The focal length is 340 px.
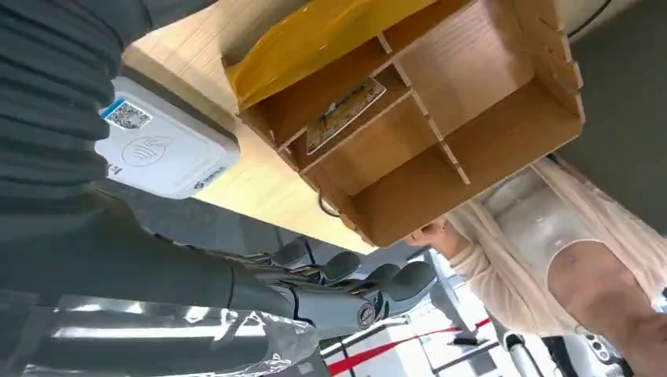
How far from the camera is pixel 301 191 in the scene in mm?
446

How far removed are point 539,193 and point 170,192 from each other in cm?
80.6

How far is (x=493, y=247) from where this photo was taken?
0.847 metres

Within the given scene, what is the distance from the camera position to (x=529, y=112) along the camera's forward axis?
27.8 cm

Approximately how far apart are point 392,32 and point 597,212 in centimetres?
77.9

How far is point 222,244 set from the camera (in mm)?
1327

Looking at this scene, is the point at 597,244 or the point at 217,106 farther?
the point at 597,244

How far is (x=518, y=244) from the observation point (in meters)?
0.808

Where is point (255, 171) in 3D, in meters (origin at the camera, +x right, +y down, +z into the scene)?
(-0.087, -0.021, 0.375)

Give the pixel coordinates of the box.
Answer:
[440,118]

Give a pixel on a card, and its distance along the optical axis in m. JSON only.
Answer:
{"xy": [345, 117], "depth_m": 0.191}

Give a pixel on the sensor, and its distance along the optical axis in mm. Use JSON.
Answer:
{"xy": [160, 149], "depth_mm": 264}

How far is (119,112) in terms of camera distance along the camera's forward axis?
8.91 inches

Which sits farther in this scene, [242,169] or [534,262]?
[534,262]

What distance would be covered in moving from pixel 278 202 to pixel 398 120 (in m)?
0.217

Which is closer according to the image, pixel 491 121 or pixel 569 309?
pixel 491 121

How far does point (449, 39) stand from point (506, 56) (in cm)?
5.5

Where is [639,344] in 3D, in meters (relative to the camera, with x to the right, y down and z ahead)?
(0.549, 0.277, 0.607)

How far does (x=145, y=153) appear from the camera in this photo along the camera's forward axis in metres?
0.261

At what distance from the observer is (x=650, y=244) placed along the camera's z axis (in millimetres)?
709
